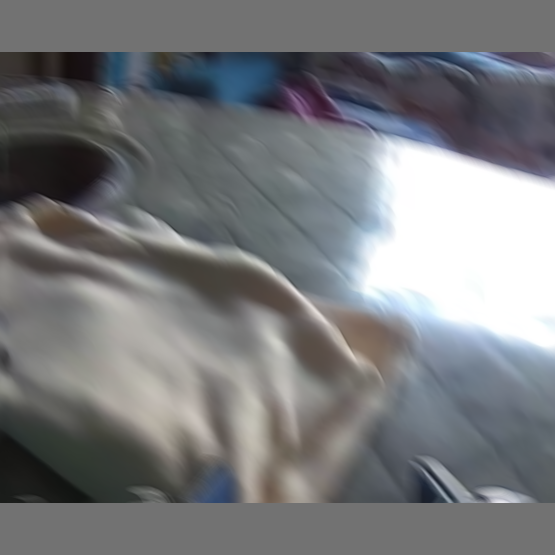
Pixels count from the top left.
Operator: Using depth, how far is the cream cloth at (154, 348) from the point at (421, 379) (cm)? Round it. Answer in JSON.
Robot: {"result_cm": 13}
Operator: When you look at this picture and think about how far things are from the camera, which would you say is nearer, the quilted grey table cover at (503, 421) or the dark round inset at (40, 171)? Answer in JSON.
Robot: {"result": "quilted grey table cover"}
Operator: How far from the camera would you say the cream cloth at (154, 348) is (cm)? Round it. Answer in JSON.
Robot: {"result_cm": 22}
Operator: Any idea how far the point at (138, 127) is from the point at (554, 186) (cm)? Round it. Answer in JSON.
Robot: {"result_cm": 51}
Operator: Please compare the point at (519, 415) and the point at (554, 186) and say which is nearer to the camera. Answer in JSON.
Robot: {"result": "point at (519, 415)"}
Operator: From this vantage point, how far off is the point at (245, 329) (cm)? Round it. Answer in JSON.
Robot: {"result_cm": 24}
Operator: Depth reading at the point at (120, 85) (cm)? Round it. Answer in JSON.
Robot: {"result_cm": 331}
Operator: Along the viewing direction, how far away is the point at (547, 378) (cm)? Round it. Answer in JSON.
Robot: {"result_cm": 27}
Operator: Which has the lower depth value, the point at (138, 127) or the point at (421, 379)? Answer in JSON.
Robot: {"result": "point at (421, 379)"}
